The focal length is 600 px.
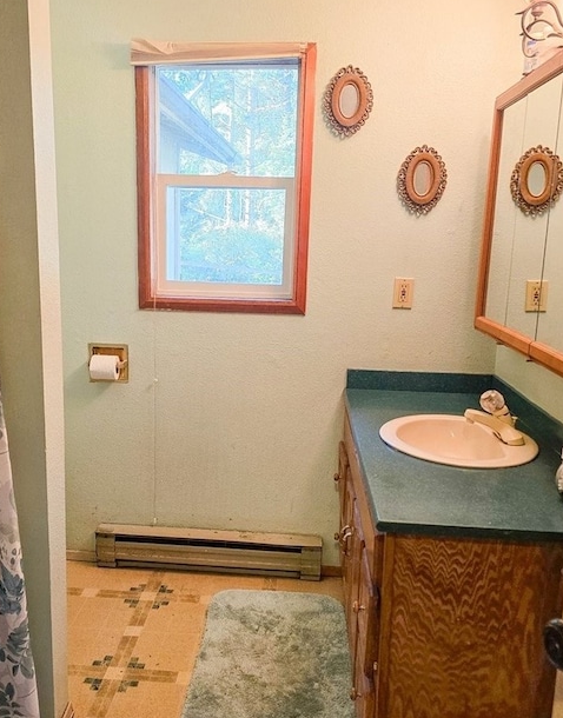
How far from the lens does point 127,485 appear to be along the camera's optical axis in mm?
2607

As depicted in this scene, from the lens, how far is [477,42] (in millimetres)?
2213

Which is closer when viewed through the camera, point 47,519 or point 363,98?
point 47,519

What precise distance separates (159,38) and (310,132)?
2.20 feet

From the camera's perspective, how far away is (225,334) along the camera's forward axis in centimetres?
247

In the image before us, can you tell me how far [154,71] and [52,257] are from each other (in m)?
1.16

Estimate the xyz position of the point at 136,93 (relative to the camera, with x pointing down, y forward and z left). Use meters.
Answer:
(-1.02, 2.28, 0.56)

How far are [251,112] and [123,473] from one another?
1.60 metres

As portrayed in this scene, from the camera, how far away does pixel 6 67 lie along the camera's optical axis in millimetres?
1341

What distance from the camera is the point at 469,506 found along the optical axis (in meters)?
1.44

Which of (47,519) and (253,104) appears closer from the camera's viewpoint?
(47,519)

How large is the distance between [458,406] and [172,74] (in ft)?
5.54

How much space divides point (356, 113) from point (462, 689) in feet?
6.17

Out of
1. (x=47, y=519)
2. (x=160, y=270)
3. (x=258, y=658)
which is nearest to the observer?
(x=47, y=519)

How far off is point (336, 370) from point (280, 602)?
0.95m

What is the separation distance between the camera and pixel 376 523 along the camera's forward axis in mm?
1380

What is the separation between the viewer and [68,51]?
2.27 metres

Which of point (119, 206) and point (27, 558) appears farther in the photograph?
point (119, 206)

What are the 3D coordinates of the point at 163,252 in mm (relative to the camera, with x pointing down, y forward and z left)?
(-441, 2467, 492)

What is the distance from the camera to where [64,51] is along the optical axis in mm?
2271

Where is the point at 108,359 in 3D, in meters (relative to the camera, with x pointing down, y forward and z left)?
(0.00, 2.44, 0.71)

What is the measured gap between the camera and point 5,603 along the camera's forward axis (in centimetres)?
146

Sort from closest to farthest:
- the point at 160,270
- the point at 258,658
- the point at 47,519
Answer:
1. the point at 47,519
2. the point at 258,658
3. the point at 160,270
